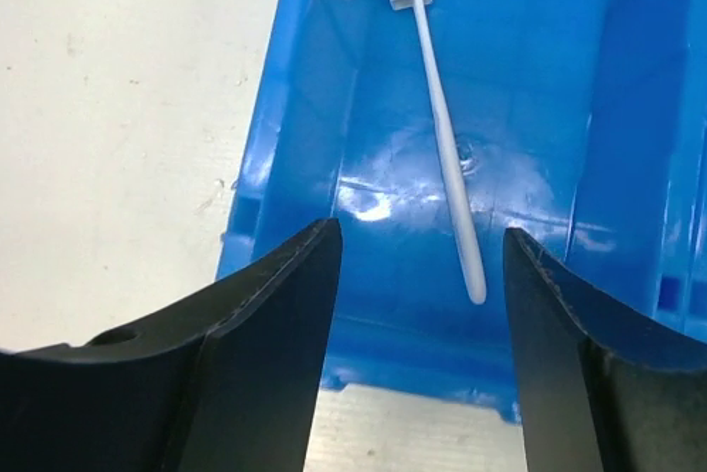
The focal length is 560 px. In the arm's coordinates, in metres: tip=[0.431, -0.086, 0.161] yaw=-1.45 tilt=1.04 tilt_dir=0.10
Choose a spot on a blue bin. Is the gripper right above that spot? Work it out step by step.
Blue bin: at (662, 9)
Where the gripper would land: (421, 246)
Error right in the picture ≈ 0.094 m
Error up in the picture ≈ 0.092 m
Picture right, in the arm's axes = (cos(yaw), sin(yaw)) = (cos(-1.45), sin(-1.45)) = (0.121, -0.993)
Picture up, in the arm's axes = (-sin(yaw), cos(yaw)) = (0.993, 0.121)
Move = error right × picture right + error up × picture up = 0.094 × (0.121, -0.993) + 0.092 × (0.993, 0.121) = (0.103, -0.082) m
Target = tip + move = (0.431, -0.086) + (0.103, -0.082) = (0.534, -0.168) m
Length of the move = √(0.103² + (-0.082)²) = 0.132 m
Lined up (within 0.02 m)? 0.132 ≥ 0.02, so no
